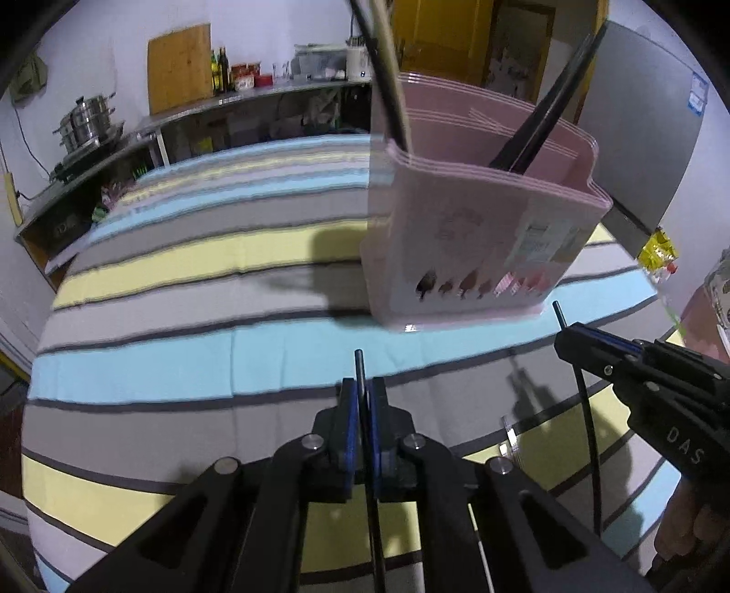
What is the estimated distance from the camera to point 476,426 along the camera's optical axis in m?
0.143

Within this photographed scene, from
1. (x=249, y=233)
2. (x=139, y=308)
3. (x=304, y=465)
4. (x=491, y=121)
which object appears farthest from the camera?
(x=249, y=233)

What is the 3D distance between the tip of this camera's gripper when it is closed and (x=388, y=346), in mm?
47

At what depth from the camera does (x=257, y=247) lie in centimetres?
21.9

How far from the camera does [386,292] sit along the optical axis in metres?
0.167

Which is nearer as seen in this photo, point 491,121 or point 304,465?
point 304,465

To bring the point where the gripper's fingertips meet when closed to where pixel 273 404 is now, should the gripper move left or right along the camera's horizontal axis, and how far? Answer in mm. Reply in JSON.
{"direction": "left", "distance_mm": 48}

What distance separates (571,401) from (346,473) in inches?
6.86

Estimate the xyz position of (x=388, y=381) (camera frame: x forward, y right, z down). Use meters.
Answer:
(0.158, 0.016, 0.039)

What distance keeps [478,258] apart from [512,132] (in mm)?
82

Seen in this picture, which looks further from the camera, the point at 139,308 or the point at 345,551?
the point at 139,308

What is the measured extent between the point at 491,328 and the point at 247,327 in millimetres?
167

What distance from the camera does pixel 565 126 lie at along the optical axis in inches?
5.14

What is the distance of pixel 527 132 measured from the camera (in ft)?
0.358

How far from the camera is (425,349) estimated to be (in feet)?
0.564

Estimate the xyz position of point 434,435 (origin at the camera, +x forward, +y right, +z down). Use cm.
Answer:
(14.0, 4.0, 6.7)

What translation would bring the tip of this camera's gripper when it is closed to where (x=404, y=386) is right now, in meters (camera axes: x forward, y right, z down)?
(0.026, 0.025, 0.007)

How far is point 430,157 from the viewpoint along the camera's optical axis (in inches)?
5.25

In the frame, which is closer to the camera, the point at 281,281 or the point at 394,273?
the point at 394,273

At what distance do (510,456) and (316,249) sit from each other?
0.203m

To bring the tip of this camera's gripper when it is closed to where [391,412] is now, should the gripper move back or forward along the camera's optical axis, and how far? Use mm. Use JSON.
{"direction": "back", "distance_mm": 34}

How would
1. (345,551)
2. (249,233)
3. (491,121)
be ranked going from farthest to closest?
(249,233), (491,121), (345,551)

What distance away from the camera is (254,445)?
130mm

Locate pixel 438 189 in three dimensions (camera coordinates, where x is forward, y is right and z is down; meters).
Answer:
(0.105, 0.032, -0.052)

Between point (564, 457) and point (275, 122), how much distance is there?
1603 mm

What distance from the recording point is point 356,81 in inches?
36.01

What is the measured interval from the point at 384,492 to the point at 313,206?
0.249 metres
